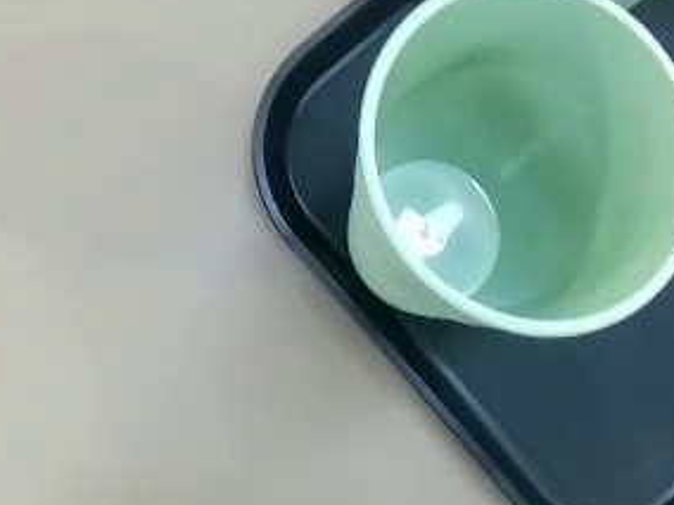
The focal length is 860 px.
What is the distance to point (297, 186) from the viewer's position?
13.95 inches

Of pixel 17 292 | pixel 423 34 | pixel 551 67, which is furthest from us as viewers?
pixel 17 292

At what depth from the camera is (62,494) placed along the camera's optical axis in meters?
0.34

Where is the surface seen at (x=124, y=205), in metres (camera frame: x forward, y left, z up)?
(0.350, 0.088, 0.020)

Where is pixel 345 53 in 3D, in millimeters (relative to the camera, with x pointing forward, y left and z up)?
(362, -5, 85)

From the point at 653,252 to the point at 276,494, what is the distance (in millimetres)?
196

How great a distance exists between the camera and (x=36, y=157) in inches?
13.72

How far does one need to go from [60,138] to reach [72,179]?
1.9cm

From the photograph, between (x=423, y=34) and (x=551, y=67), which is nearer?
(x=423, y=34)

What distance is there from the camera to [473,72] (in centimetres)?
26.6

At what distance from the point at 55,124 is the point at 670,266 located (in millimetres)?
257

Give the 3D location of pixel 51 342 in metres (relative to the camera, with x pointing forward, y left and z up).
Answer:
(0.342, 0.118, -0.037)

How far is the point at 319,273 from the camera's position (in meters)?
0.35

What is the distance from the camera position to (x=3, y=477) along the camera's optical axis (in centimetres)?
33.5

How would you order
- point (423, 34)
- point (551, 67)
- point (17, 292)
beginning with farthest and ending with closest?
1. point (17, 292)
2. point (551, 67)
3. point (423, 34)

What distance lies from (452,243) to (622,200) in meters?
0.11

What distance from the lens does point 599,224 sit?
267mm

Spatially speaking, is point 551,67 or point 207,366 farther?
point 207,366

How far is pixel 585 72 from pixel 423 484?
0.19m

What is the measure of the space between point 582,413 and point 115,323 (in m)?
0.20

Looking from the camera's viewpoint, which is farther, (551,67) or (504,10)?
(551,67)

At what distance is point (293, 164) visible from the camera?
0.35 metres

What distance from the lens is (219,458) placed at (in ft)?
1.13
